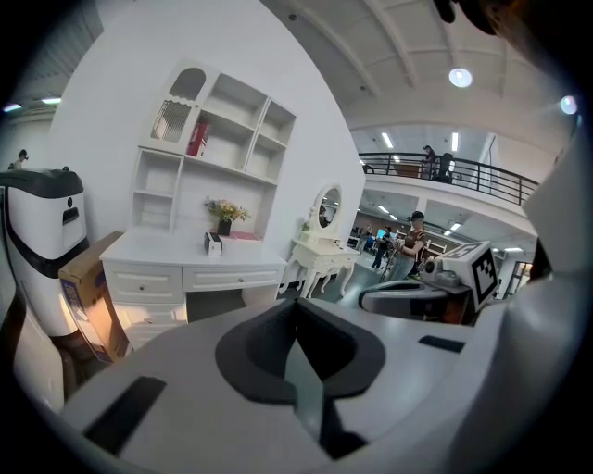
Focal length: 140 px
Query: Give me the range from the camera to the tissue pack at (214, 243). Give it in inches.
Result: Maybe 27.1 in.
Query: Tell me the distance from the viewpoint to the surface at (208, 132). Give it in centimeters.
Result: Its depth is about 72.7 cm.
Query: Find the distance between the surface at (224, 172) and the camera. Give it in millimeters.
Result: Maybe 1038 mm.
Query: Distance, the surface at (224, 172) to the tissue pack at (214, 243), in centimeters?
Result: It's about 68.1 cm.
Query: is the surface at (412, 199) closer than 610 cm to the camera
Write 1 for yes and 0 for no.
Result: 1
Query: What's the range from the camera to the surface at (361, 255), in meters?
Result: 4.385 m or so.
